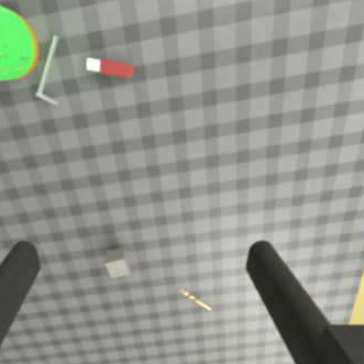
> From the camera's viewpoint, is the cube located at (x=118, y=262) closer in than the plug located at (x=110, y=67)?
No.
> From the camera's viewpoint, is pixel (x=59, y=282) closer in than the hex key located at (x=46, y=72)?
No.
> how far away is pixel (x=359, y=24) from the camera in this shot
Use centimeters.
Approximately 35.6 cm.
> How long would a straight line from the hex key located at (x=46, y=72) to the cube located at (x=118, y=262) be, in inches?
Approximately 10.8 in.
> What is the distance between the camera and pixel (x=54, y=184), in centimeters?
Approximately 36.4 cm.
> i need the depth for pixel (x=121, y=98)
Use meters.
Approximately 0.338 m.
